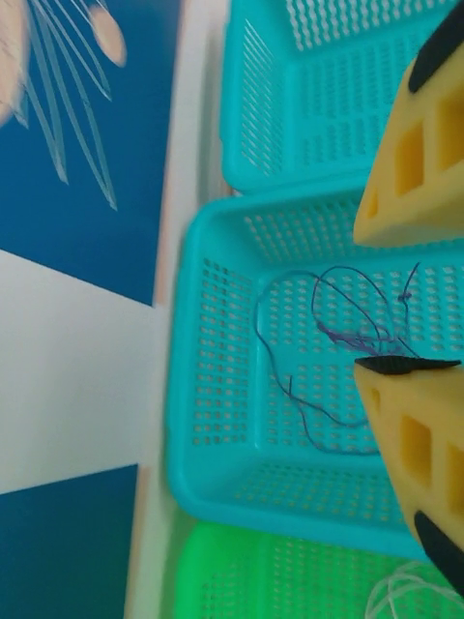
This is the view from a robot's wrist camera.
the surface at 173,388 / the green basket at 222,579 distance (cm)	16.5
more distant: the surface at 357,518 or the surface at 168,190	surface at 168,190
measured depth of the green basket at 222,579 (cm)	31.3
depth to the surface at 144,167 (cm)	31.4
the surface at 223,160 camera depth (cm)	34.9
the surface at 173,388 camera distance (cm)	31.5
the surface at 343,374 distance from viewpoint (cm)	36.1
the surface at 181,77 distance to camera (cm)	37.6
